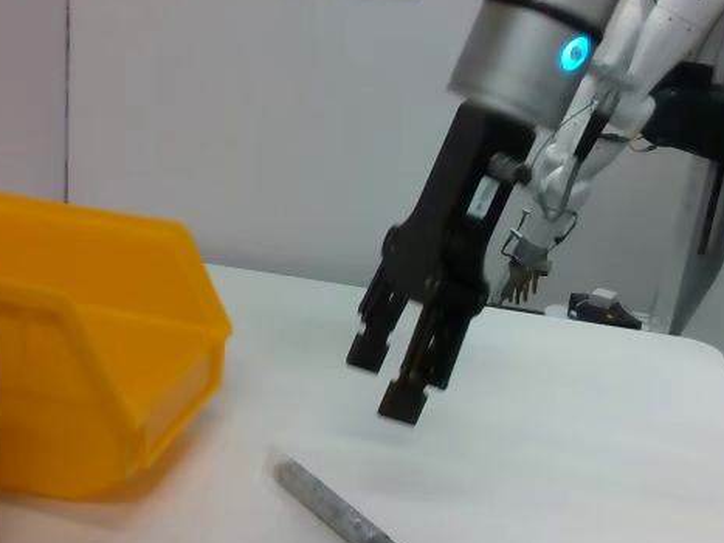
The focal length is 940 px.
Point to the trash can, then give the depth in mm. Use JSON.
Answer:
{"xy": [61, 357], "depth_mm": 439}

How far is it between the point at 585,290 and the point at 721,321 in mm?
534

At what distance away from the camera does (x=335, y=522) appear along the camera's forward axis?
47.7 cm

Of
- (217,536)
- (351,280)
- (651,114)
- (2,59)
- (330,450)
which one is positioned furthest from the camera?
(651,114)

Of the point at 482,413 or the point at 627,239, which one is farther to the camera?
the point at 627,239

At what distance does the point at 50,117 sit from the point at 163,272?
0.37 m

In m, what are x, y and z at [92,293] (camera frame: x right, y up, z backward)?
(-0.164, -0.014, -0.567)

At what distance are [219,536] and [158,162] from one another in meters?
0.50

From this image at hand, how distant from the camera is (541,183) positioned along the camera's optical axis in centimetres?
205.6

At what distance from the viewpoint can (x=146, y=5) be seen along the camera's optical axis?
845 millimetres

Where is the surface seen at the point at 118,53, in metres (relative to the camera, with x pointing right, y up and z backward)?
(-0.223, 0.200, -0.861)

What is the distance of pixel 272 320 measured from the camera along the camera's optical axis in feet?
2.46

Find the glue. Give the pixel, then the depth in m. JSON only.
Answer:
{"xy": [354, 529], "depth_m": 0.468}

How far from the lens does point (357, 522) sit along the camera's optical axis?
470mm

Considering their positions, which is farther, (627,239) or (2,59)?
(627,239)

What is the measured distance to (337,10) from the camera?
0.83 m

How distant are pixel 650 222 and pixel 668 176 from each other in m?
0.13

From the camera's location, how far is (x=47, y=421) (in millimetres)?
454

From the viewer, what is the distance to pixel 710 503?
558mm
